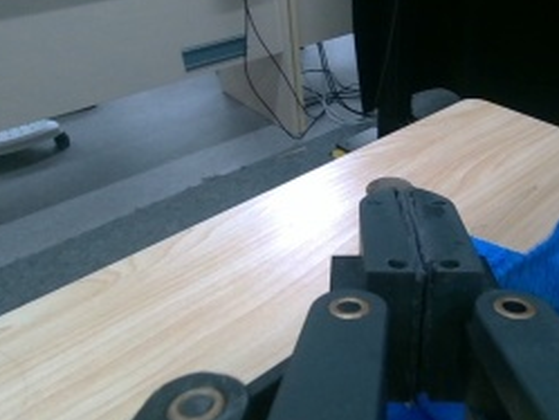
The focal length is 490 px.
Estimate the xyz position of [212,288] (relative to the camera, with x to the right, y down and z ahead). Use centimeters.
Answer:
(-5.2, 6.2, 40.2)

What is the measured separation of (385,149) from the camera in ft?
1.803

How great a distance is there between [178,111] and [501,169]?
173.5cm

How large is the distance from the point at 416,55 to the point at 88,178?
1.140 metres

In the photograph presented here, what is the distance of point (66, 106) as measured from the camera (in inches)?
54.66

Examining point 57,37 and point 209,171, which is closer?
point 57,37

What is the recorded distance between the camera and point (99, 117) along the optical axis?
2061 mm

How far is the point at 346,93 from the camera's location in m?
2.011

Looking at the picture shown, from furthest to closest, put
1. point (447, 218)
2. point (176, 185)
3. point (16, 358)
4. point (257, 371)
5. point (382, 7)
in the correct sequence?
point (176, 185), point (382, 7), point (16, 358), point (257, 371), point (447, 218)

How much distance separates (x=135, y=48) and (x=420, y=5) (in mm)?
831

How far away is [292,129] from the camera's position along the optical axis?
71.81 inches

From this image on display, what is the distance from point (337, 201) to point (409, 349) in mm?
403

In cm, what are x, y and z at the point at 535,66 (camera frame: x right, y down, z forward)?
(72.6, -41.0, 128.7)

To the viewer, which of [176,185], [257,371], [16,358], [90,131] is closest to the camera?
[257,371]

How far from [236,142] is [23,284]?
81.3cm

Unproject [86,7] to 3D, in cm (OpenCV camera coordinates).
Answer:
(-47.6, -50.7, 129.3)

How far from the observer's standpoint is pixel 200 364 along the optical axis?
0.344 m

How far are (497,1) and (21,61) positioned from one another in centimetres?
125.8

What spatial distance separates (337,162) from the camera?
53.7 centimetres

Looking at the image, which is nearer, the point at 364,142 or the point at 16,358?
the point at 16,358

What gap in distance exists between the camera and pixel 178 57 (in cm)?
148.1

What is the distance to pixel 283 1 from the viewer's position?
1.549 metres

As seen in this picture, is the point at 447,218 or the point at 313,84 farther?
the point at 313,84
